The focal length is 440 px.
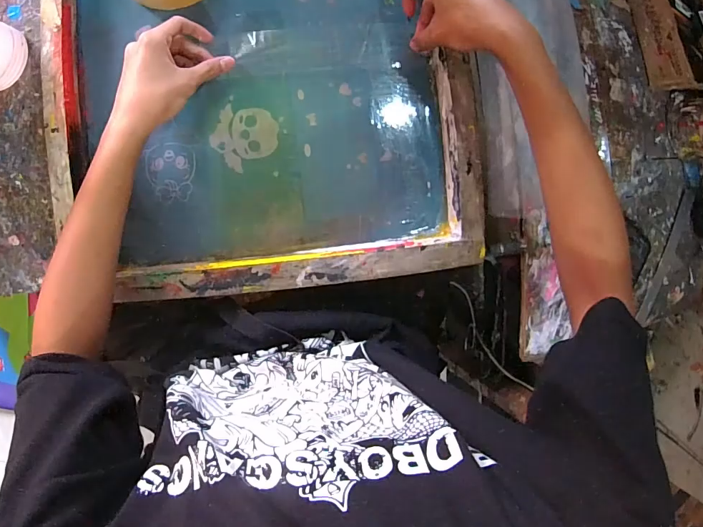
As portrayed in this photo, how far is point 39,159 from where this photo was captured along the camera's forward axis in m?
0.401

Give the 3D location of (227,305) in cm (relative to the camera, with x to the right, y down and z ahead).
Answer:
(-13.1, 4.6, 45.3)

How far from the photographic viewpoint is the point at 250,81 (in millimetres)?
422

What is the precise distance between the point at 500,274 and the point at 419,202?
0.327 meters

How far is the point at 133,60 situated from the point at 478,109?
0.348 metres

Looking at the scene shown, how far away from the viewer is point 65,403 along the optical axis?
271mm

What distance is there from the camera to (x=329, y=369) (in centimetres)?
35.7

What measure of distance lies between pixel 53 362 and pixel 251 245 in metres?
0.237

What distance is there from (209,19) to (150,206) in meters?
0.216

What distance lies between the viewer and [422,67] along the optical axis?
17.56 inches

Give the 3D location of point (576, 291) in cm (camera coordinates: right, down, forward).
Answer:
(20.4, 2.7, 35.8)

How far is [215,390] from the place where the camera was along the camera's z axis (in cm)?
36.0

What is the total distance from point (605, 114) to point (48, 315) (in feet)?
2.195

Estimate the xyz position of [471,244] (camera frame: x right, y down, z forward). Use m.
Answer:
(0.130, -0.019, 0.461)

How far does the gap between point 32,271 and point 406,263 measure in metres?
0.436

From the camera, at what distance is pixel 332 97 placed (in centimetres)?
43.9

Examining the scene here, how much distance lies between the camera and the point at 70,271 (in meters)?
0.318

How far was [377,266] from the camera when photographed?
0.451m
